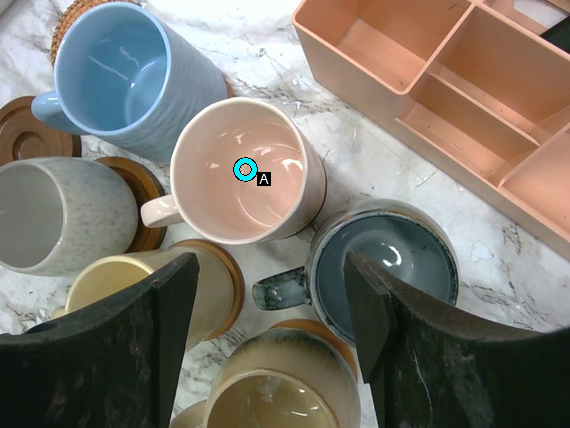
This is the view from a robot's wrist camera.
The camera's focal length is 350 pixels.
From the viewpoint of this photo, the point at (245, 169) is 292 mm away.
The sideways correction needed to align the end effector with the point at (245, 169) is 25 mm to the left.
